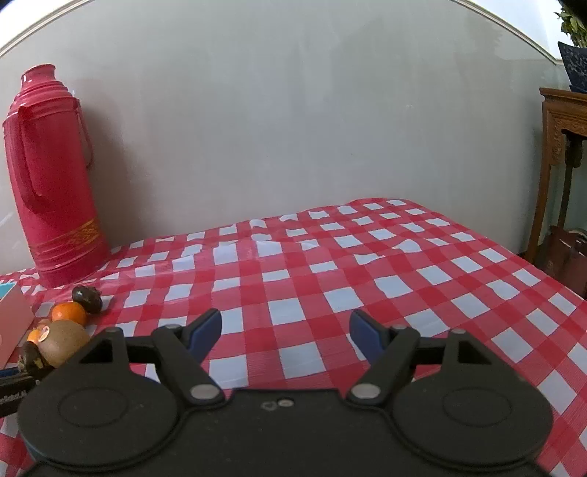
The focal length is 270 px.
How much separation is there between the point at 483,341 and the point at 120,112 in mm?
602

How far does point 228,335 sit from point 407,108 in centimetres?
54.5

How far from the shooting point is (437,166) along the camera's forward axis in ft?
1.791

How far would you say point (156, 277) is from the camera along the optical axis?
0.326 m

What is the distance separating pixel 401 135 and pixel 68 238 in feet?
2.102

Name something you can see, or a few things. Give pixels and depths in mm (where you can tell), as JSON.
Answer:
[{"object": "wooden stand", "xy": [561, 154]}, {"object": "red-and-white checked tablecloth", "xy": [330, 275], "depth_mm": 298}, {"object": "kiwi", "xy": [62, 341], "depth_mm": 168}]

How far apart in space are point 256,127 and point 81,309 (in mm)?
395

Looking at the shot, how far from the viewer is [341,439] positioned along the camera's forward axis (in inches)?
1.67

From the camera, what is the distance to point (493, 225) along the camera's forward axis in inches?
25.92

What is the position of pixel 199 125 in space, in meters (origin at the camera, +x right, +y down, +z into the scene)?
(-0.150, -0.215, 0.428)

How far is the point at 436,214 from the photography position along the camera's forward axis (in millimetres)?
434

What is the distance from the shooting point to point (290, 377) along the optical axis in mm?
181

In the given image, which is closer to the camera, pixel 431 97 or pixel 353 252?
pixel 353 252

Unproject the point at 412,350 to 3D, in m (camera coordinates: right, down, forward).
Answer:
(0.039, 0.032, 0.074)

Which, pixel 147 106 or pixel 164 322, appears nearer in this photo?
pixel 164 322

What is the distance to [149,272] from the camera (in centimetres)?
33.1

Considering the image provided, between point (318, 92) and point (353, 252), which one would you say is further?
point (318, 92)

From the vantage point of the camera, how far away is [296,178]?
499mm
